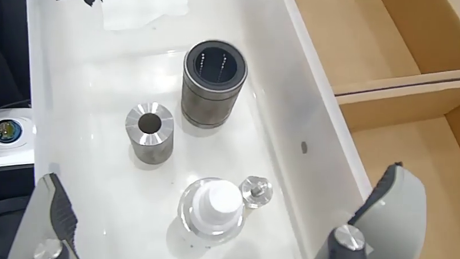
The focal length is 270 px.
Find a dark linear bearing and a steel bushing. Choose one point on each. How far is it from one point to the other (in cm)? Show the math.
Dark linear bearing: at (213, 85), depth ≈ 21.1 cm
Steel bushing: at (148, 134), depth ≈ 23.1 cm
Offset across the image ≈ 6.5 cm
Depth offset = 23.1 - 21.1 = 2.0 cm
Straight-line distance = √(offset across the image² + depth offset²) = √(6.5² + 2.0²) = 6.8 cm
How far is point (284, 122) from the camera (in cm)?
24.6
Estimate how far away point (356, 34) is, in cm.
33.3
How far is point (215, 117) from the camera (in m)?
0.25
